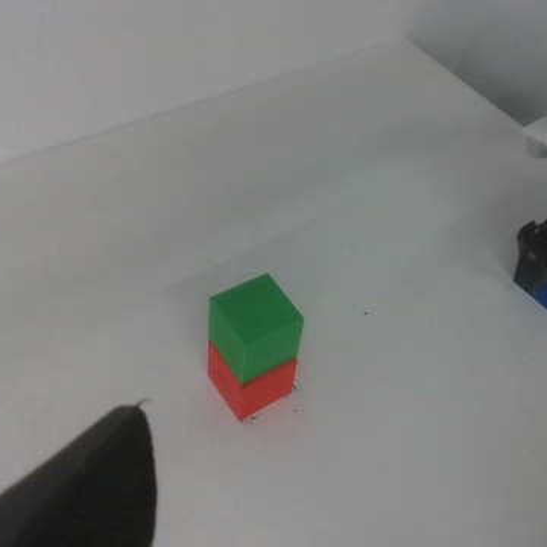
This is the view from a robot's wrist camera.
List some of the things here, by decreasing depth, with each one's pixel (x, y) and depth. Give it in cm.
1. red cube: [245, 400], 52.0 cm
2. green cube: [252, 324], 47.5 cm

